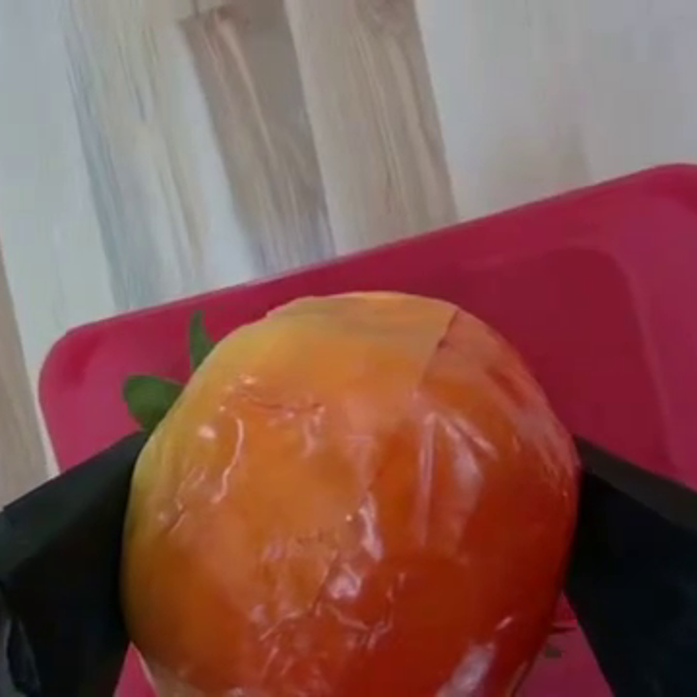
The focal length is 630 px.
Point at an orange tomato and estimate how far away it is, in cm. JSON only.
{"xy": [349, 529], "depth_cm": 6.9}
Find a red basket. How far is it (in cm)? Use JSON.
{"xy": [616, 273], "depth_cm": 20.9}
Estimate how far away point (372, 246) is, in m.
0.224
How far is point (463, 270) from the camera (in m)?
0.218
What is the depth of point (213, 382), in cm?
8.5
